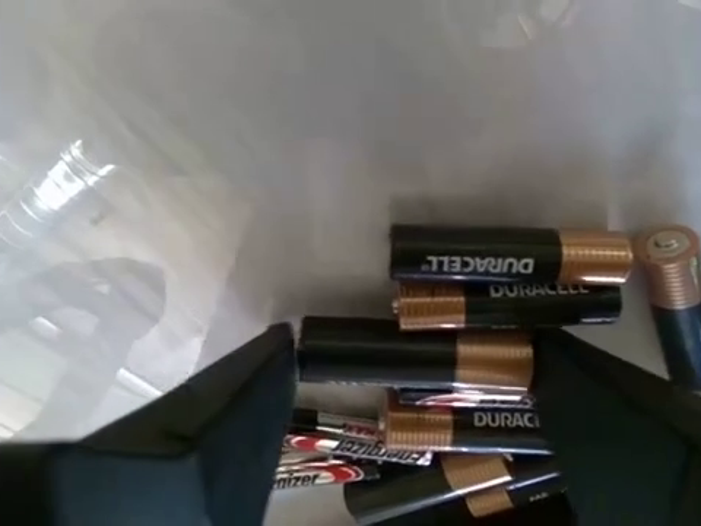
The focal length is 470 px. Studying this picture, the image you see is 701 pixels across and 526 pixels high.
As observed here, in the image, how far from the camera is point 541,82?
72mm

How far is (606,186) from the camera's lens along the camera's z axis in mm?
82

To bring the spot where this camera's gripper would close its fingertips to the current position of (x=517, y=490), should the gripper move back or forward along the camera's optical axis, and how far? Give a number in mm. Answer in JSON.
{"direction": "forward", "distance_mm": 24}

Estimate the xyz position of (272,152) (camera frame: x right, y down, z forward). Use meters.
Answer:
(-0.013, -0.019, 0.082)

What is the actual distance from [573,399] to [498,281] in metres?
0.03

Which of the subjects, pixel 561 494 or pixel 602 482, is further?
pixel 561 494

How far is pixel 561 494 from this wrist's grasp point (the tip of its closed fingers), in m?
0.07

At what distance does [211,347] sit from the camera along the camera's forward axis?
0.12 m

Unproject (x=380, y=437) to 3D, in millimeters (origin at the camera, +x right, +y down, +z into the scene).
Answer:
(8, 45, 123)

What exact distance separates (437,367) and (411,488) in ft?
0.18

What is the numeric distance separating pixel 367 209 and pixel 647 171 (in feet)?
0.16

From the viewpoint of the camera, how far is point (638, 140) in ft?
0.25

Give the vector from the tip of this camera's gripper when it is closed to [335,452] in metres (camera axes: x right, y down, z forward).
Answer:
(-0.020, 0.032, 0.017)

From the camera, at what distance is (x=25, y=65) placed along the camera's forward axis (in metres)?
0.08

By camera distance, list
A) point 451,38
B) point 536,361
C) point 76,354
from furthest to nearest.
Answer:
point 76,354
point 536,361
point 451,38

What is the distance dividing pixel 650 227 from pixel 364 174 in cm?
5.5

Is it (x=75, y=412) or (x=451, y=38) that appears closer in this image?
(x=451, y=38)

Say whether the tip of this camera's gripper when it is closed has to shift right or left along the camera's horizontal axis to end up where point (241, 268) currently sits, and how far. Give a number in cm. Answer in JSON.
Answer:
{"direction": "left", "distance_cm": 3.8}

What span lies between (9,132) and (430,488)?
0.413 ft

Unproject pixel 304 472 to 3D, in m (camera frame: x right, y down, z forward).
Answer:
(-0.013, 0.059, 0.135)

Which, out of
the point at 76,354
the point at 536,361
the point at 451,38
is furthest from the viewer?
the point at 76,354

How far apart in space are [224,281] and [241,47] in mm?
48

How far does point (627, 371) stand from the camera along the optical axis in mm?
75

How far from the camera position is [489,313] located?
0.294 feet

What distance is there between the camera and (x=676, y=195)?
8.2 centimetres

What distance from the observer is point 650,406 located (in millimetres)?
66

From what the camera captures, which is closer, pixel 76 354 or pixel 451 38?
pixel 451 38
